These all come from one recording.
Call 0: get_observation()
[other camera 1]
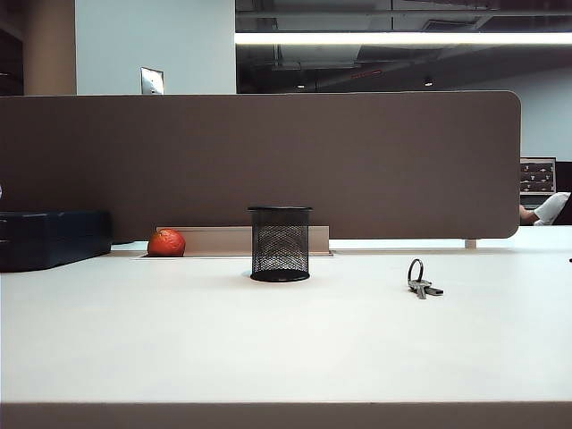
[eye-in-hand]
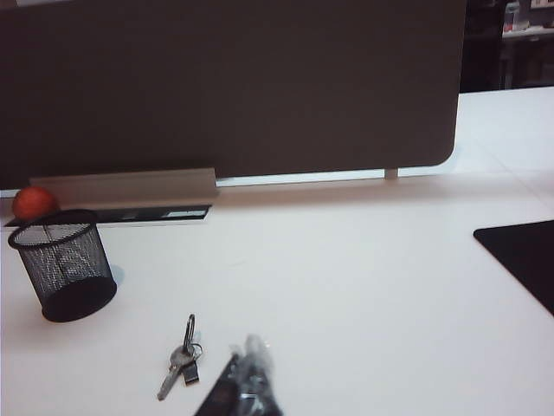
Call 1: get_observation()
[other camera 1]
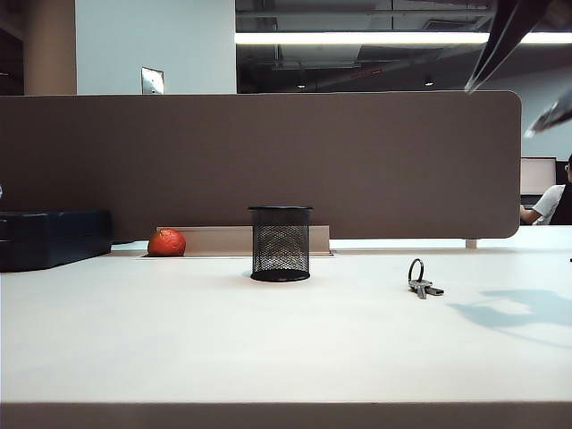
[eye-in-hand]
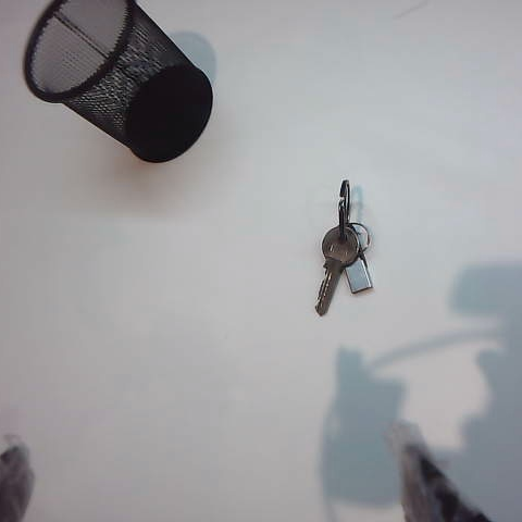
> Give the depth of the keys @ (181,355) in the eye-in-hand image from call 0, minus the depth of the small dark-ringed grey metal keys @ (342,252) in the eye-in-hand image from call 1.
80 millimeters
